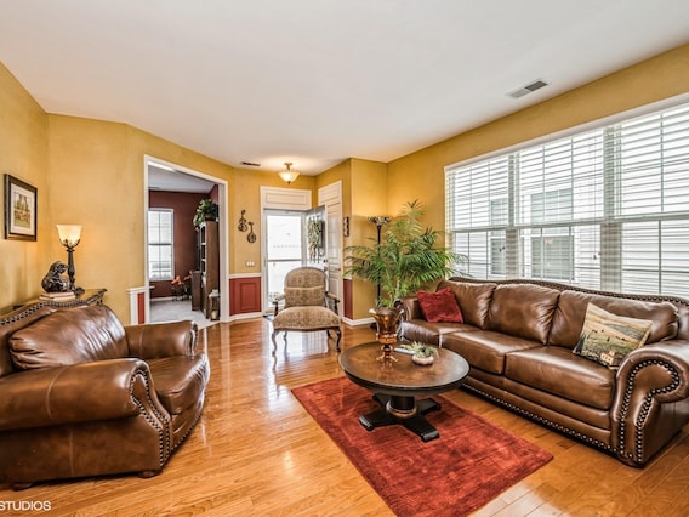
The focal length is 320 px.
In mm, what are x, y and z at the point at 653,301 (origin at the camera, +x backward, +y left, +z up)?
(-2530, -2367, -331)

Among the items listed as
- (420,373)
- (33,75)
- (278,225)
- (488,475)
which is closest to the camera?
(488,475)

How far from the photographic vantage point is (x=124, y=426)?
1.78 metres

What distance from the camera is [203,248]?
270 inches

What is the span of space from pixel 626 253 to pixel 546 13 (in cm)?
208

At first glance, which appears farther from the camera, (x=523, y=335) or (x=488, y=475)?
(x=523, y=335)

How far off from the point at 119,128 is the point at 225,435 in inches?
142

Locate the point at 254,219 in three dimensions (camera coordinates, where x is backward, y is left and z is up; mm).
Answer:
(-6065, 1712, 743)

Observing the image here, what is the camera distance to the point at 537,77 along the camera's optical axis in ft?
9.65

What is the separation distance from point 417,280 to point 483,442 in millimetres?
2516

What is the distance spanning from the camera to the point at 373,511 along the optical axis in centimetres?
162

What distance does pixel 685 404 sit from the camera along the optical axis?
227 centimetres

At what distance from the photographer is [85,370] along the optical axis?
1691 mm

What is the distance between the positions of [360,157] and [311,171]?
50.9 inches

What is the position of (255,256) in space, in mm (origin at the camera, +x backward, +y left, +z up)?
(-6104, 1700, 34)

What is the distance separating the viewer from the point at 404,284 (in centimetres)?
473

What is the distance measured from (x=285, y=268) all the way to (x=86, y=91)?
4190 millimetres

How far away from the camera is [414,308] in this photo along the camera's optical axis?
12.4 ft

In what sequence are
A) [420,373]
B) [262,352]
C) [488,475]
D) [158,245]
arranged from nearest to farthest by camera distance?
[488,475] → [420,373] → [262,352] → [158,245]

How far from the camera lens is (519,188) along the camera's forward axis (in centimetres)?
373

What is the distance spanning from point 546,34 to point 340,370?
11.1 ft

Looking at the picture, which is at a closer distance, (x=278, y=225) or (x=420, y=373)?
(x=420, y=373)

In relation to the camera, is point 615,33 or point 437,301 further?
point 437,301
